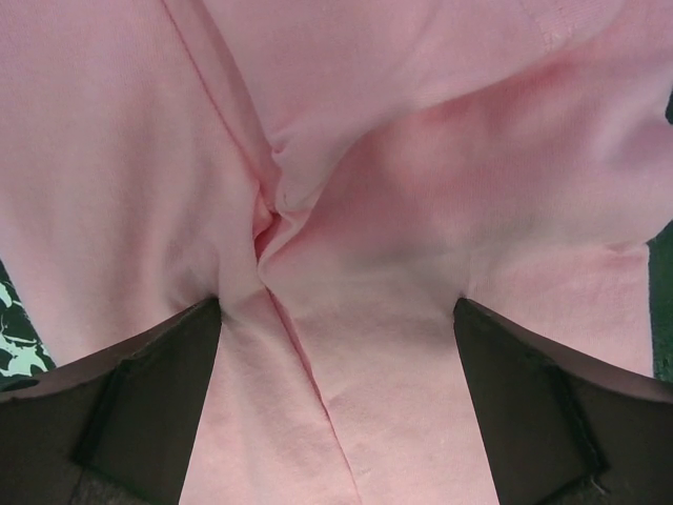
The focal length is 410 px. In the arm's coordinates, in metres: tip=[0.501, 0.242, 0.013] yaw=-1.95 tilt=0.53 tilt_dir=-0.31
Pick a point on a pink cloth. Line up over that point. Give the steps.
Pink cloth: at (338, 167)
Going straight down, the gripper lands at: (335, 310)
Offset right in the image ≈ 0.001 m
Offset up in the image ≈ 0.051 m
Image right, in the arm's axes = (cos(yaw), sin(yaw)) = (cos(-1.95), sin(-1.95)) = (-0.370, -0.929)
Image up, in the arm's axes = (-sin(yaw), cos(yaw)) = (0.929, -0.370)
Move = offset right × image right + offset up × image up = 0.001 × (-0.370, -0.929) + 0.051 × (0.929, -0.370) = (0.047, -0.020) m
Goal = tip + move = (0.501, 0.242) + (0.047, -0.020) = (0.548, 0.222) m
Length of the move = √(0.047² + (-0.020)²) = 0.051 m
Lined up to begin with (within 0.02 m)? 0.051 ≥ 0.02, so no
